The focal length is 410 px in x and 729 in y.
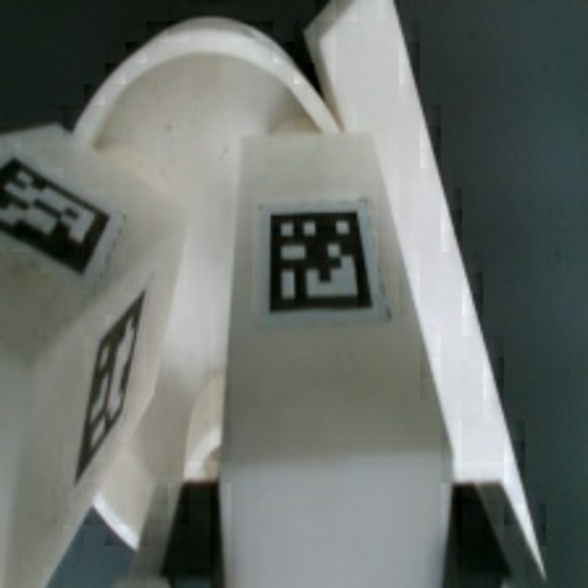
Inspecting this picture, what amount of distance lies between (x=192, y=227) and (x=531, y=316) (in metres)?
0.142

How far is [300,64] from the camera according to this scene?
0.471 ft

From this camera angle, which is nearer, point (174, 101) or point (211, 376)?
point (174, 101)

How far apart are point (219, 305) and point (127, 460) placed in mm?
46

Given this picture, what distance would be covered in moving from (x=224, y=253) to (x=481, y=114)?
10.0 centimetres

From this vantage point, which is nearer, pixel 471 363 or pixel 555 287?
pixel 471 363

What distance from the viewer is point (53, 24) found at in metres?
0.131

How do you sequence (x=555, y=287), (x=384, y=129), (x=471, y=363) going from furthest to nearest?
(x=555, y=287)
(x=471, y=363)
(x=384, y=129)

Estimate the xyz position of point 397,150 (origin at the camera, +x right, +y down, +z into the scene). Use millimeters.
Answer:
(29, -23, 123)

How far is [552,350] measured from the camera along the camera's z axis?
18.3 centimetres

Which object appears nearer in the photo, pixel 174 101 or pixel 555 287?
pixel 174 101

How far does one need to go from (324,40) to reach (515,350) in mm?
122

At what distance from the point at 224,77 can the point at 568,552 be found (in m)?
0.210

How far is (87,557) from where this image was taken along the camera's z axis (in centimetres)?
17.3

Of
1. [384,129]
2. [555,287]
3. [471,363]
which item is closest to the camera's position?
[384,129]

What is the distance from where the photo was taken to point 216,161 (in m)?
0.143

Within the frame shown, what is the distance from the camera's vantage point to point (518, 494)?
6.23 inches

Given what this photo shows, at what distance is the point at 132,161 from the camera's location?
135 millimetres

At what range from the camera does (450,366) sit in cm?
14.2

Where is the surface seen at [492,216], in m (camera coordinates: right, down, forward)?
(0.077, -0.016, 0.166)

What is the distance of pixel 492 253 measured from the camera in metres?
0.169

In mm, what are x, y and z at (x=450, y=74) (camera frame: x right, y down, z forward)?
(55, -44, 152)
